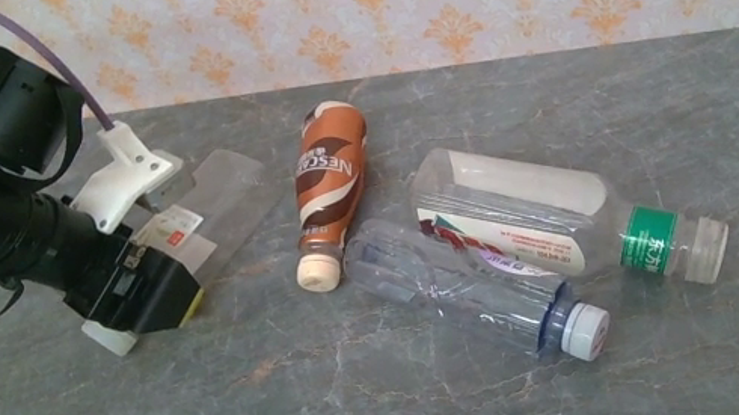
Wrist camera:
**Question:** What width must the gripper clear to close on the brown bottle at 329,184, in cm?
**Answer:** roughly 5.4 centimeters

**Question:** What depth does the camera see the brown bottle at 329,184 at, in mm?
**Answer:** Roughly 473 millimeters.

